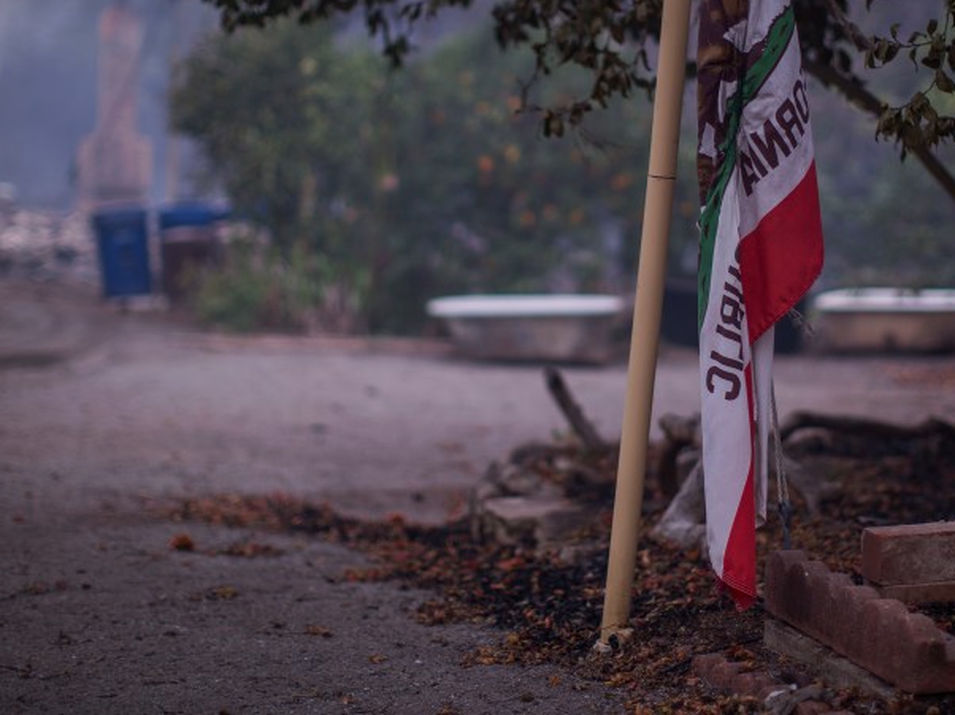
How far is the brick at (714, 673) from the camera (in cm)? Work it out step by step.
Edge pixels: (692, 673), (737, 673)
True span ≈ 13.2 cm
Span in the image = 737 - 692 = 45 px
Focal length ≈ 1270 px
Distance = focal length × true span / span in the image = 1270 × 13.2 / 45 = 372.5 cm
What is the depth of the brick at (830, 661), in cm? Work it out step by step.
Edge pixels: (763, 626), (895, 701)
True span ≈ 42.9 cm
Span in the image = √((895 - 763)² + (701 - 626)²) = 152 px
Distance = focal length × true span / span in the image = 1270 × 42.9 / 152 = 358.4 cm
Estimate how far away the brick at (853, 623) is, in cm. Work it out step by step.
Edge pixels: (853, 584), (853, 661)
True span ≈ 21.2 cm
Span in the image = 661 - 584 = 77 px
Distance = focal length × true span / span in the image = 1270 × 21.2 / 77 = 349.7 cm
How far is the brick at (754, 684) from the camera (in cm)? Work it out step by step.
Edge pixels: (734, 676), (781, 690)
True span ≈ 14.2 cm
Span in the image = √((781 - 734)² + (690 - 676)²) = 49 px
Distance = focal length × true span / span in the image = 1270 × 14.2 / 49 = 368.0 cm
